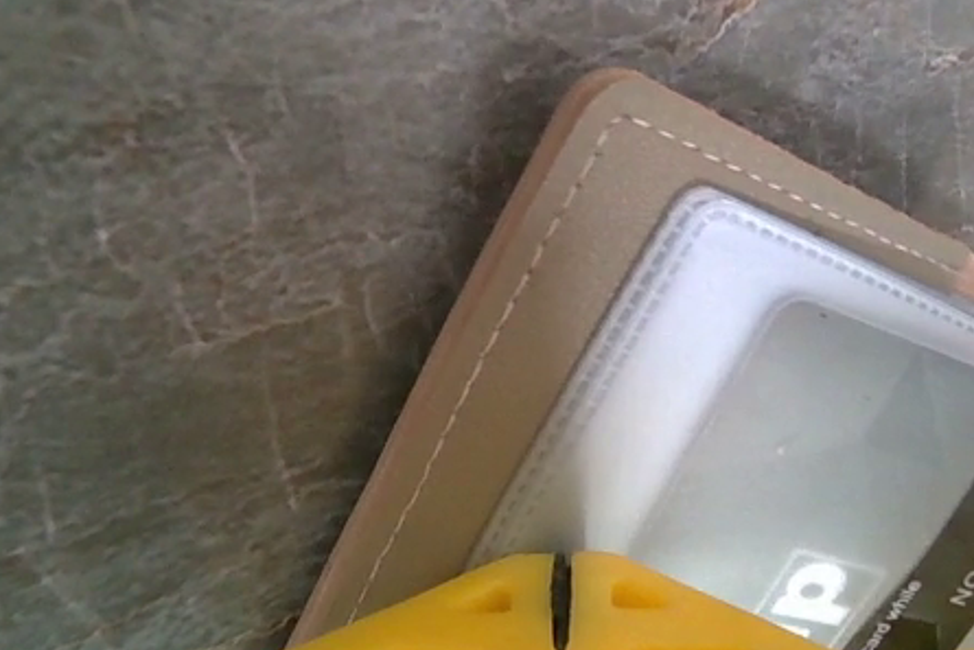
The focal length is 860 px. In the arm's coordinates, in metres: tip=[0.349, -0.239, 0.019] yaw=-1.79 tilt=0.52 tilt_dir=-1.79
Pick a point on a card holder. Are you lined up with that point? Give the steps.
Card holder: at (515, 320)
Where the gripper would land: (525, 551)
Offset right in the image ≈ -0.003 m
Offset up in the image ≈ 0.035 m
Image right, in the arm's axes = (cos(yaw), sin(yaw)) = (cos(-1.79), sin(-1.79)) = (-0.217, -0.976)
Image up, in the arm's axes = (-sin(yaw), cos(yaw)) = (0.976, -0.217)
Move = offset right * image right + offset up * image up = -0.003 * (-0.217, -0.976) + 0.035 * (0.976, -0.217) = (0.035, -0.005) m
New position = tip + move = (0.349, -0.239) + (0.035, -0.005) = (0.384, -0.244) m
Distance to move = sqrt(0.035^2 + (-0.005)^2) = 0.035 m
Lined up (within 0.02 m)? 0.035 >= 0.02, so no
